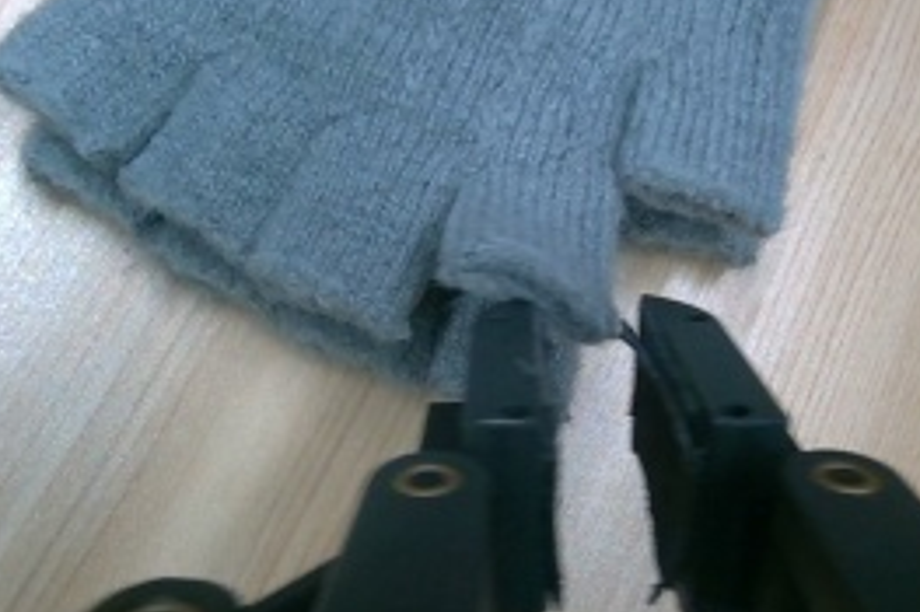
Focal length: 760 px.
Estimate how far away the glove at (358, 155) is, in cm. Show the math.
True span ≈ 11.5 cm
Edges: (78, 155), (785, 155)
Span in the image = 785 − 78 = 707 px
Depth = focal length × true span ÷ span in the image = 760 × 11.5 ÷ 707 = 12.4 cm
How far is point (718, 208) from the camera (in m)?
0.128
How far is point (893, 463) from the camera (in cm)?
14.7
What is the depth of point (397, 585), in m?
0.061
